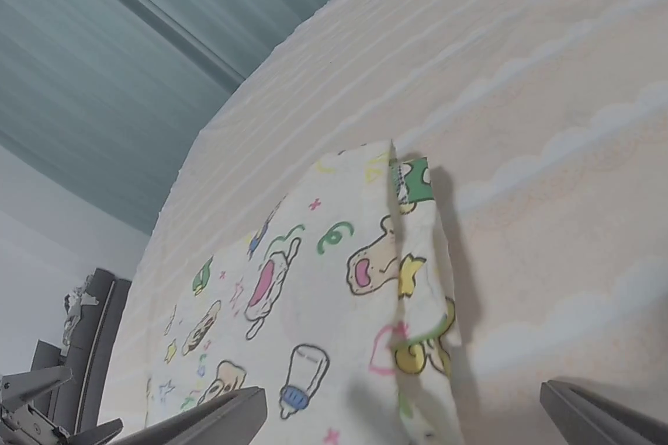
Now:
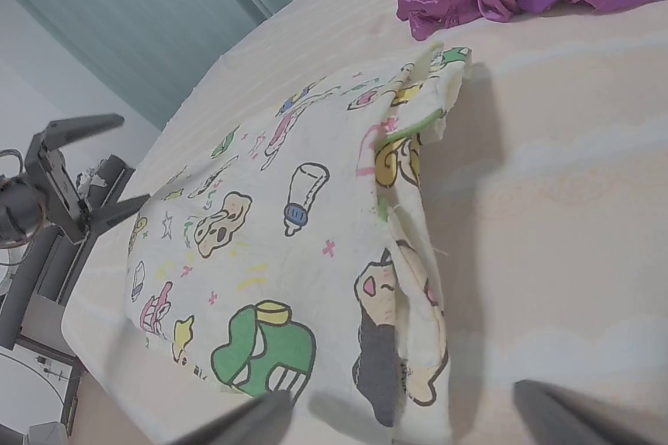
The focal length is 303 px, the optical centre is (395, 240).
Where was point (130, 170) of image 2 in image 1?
[120, 283]
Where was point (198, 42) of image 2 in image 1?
[170, 126]
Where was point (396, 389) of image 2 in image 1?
moved
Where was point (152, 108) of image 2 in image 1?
[129, 207]
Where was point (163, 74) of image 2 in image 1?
[137, 169]
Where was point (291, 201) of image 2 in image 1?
moved
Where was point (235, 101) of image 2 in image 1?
[306, 124]
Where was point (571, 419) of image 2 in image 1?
on the gripper
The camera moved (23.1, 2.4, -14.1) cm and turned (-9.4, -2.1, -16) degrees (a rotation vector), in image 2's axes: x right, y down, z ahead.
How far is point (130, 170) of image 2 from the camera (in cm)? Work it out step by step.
Same point in image 1: (120, 283)
Lens distortion: too large to triangulate
Depth by eye ≈ 190.0 cm
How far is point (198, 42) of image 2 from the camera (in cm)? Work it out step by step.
Same point in image 1: (170, 126)
Lens distortion: too large to triangulate
Depth by eye ≈ 142.9 cm
